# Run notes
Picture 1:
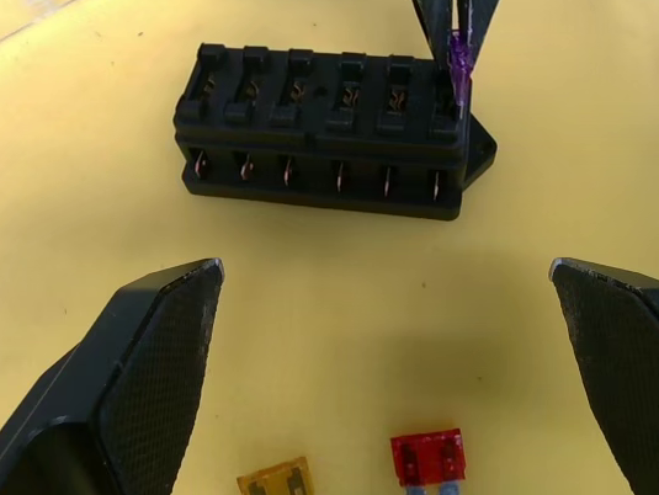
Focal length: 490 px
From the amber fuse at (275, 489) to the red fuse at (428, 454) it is 4.0 cm.
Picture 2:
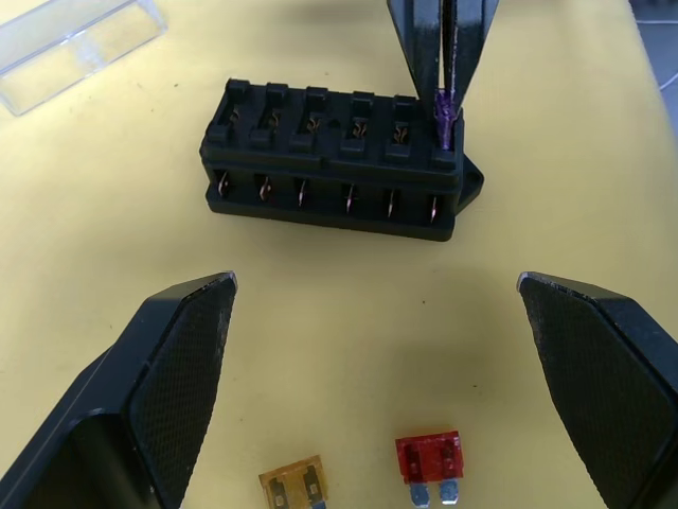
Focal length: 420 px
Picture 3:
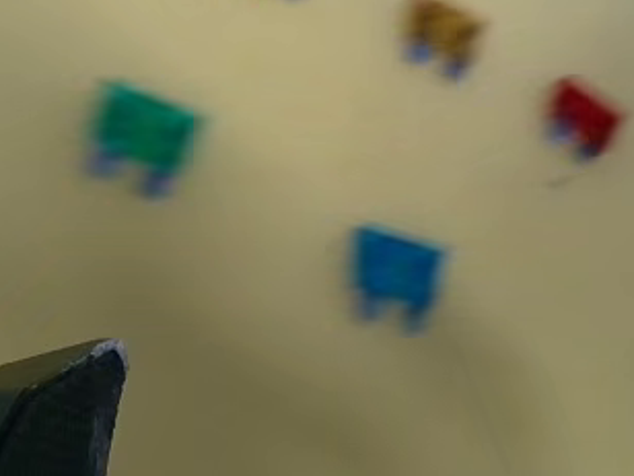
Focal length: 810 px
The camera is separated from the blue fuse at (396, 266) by 16.4 cm.
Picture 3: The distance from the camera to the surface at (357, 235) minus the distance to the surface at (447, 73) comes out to -3.6 cm.
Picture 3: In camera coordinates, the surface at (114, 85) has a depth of 15.8 cm.
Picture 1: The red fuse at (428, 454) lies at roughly 12.4 cm from the camera.
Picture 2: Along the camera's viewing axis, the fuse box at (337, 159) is 13.5 cm out.
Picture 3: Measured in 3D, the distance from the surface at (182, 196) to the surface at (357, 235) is 3.6 cm.
